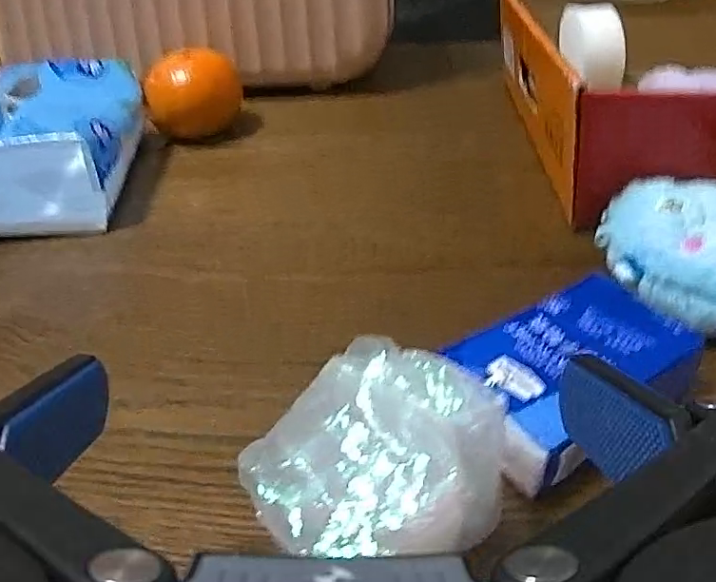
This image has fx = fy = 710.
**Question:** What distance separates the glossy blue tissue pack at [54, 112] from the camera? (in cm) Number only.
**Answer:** 34.0

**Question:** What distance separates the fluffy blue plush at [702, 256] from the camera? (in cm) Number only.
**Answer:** 24.0

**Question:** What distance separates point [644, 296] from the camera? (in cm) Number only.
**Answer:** 25.5

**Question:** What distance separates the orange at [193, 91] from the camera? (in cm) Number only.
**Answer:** 42.0

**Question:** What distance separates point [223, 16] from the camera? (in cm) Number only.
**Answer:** 46.3

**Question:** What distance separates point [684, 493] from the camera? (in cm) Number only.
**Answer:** 7.8

